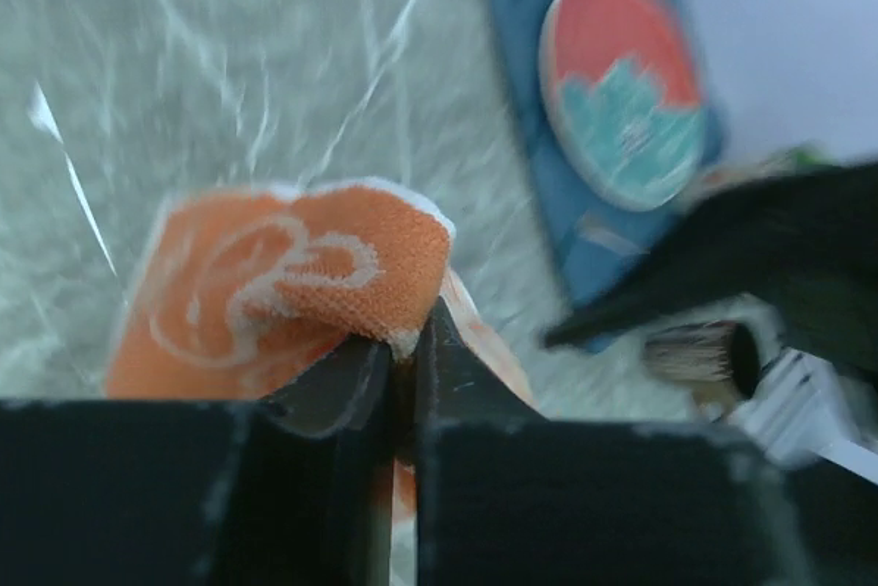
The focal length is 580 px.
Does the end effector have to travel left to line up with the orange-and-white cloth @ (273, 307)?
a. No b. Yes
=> b
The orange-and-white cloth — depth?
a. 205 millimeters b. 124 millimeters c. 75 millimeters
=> b
